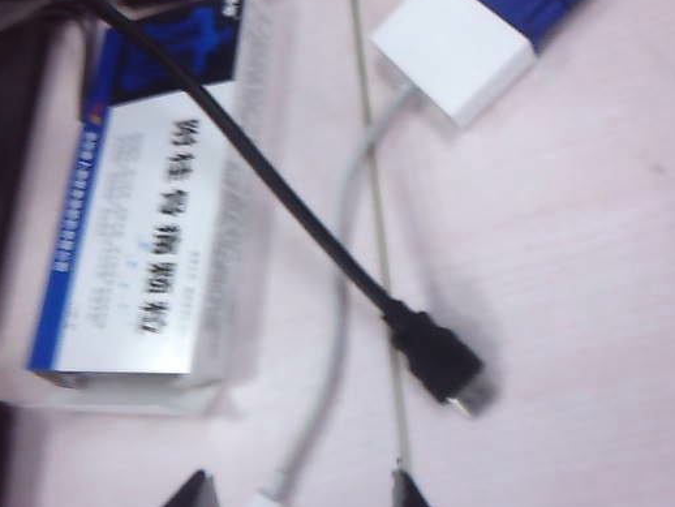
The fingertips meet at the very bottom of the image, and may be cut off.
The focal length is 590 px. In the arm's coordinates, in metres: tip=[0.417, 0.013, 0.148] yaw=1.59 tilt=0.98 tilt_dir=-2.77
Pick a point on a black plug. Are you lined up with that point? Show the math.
Black plug: at (446, 366)
Going straight down, the gripper lands at: (493, 498)
Offset right in the picture ≈ -0.009 m
Offset up in the picture ≈ 0.039 m
Picture right, in the arm's axes = (cos(yaw), sin(yaw)) = (cos(1.59), sin(1.59)) = (-0.019, 1.000)
Picture up, in the arm's axes = (-sin(yaw), cos(yaw)) = (-1.000, -0.019)
Move = offset right × picture right + offset up × picture up = -0.009 × (-0.019, 1.000) + 0.039 × (-1.000, -0.019) = (-0.039, -0.010) m
Target = tip + move = (0.417, 0.013) + (-0.039, -0.010) = (0.378, 0.003) m
Length of the move = √((-0.039)² + (-0.010)²) = 0.040 m
Lined up (within 0.02 m)? 0.040 ≥ 0.02, so no
